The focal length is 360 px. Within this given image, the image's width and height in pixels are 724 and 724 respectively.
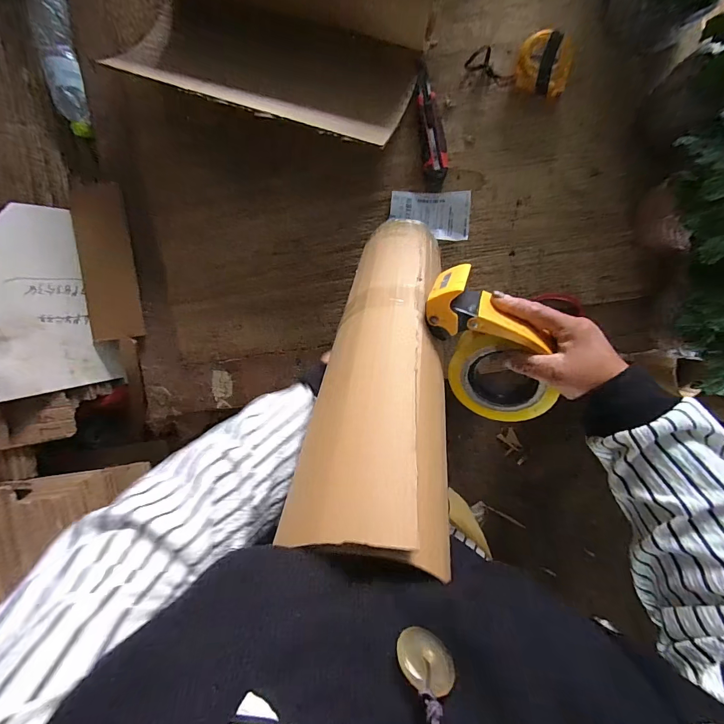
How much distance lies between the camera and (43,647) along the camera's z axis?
171mm

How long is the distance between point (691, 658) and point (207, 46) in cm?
97.0

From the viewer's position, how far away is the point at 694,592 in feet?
0.88

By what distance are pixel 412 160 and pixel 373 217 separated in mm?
104

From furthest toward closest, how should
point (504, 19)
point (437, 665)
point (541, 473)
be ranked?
point (541, 473) > point (504, 19) > point (437, 665)

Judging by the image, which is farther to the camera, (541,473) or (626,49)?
(541,473)

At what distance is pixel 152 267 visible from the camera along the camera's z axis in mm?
641

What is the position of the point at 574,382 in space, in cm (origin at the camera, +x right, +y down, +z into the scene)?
(19.1, 1.8, 32.4)

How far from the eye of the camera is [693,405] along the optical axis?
0.29m

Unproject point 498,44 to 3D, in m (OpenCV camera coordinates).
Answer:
(0.206, -0.480, 0.545)

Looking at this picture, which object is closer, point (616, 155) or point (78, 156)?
point (616, 155)

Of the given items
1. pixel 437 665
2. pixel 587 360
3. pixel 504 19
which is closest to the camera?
pixel 437 665

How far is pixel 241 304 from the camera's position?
63.4 cm

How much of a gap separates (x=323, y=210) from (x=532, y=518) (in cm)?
115.5

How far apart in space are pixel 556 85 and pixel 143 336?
2.523 ft

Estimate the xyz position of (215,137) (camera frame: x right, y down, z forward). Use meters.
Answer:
(-0.242, -0.370, 0.593)

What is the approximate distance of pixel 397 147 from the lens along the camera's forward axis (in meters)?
0.57

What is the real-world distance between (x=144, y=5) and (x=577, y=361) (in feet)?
2.71

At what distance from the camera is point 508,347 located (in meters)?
0.36

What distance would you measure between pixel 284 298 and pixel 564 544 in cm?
112.1

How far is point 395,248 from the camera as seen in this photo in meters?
0.45

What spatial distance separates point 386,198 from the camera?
0.59 m
